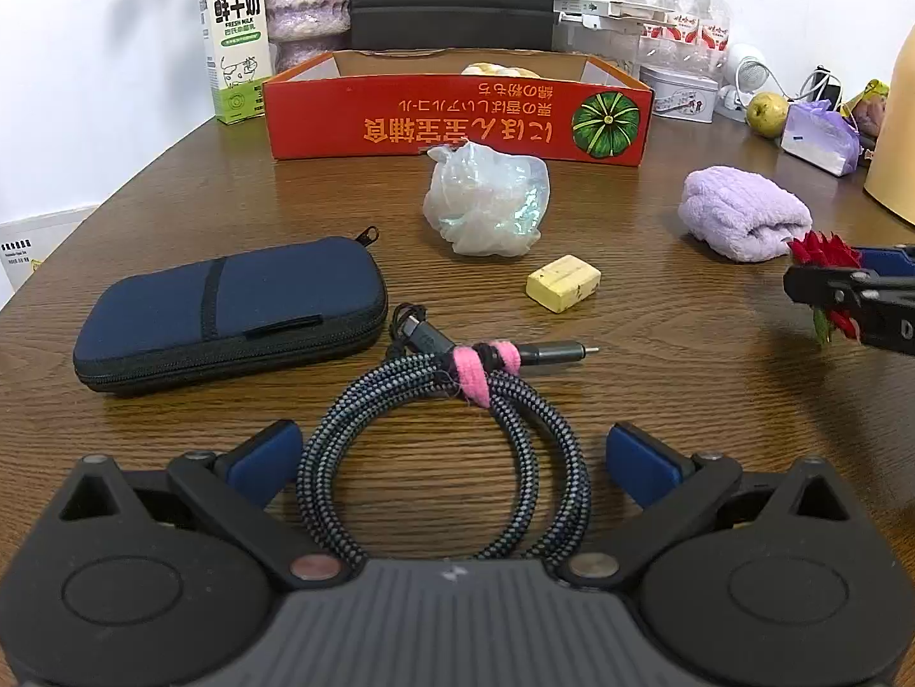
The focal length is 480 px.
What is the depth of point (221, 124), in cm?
52.2
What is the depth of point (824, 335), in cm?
18.4
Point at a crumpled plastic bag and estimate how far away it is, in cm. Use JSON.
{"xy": [488, 200], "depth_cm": 21.3}
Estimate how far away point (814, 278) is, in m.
0.171
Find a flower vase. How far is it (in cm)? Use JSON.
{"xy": [303, 1], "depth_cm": 46.6}
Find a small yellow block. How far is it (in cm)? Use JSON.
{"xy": [564, 283], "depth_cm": 21.3}
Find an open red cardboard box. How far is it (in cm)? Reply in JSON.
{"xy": [459, 123], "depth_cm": 36.1}
